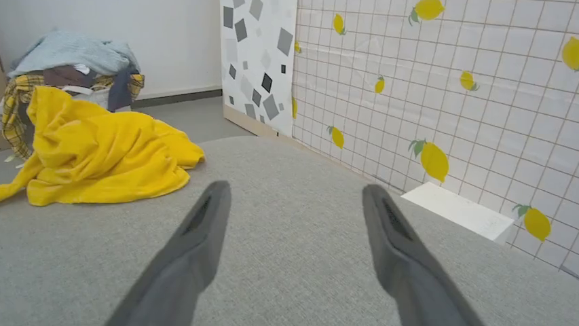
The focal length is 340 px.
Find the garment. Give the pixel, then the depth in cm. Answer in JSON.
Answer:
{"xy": [101, 155], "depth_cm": 34.4}

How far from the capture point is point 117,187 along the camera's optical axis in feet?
1.131

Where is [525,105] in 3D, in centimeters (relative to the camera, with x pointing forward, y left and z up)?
(67.7, -48.1, 11.7)

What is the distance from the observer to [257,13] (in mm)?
1266

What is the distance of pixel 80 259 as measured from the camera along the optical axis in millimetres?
271

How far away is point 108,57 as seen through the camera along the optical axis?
1238 millimetres

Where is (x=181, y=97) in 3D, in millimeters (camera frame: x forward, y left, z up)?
(1922, 620, 378)

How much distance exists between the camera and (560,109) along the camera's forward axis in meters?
0.633

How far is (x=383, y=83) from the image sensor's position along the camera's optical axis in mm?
923

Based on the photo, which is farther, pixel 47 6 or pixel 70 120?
pixel 47 6

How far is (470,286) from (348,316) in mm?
108

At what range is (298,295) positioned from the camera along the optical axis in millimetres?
243

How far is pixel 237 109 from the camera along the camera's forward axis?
5.170 feet

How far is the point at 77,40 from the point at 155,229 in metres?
1.208

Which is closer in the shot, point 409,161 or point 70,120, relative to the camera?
point 70,120

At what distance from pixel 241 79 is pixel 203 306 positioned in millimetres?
1335

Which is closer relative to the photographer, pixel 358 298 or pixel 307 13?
pixel 358 298

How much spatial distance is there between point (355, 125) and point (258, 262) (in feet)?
2.707
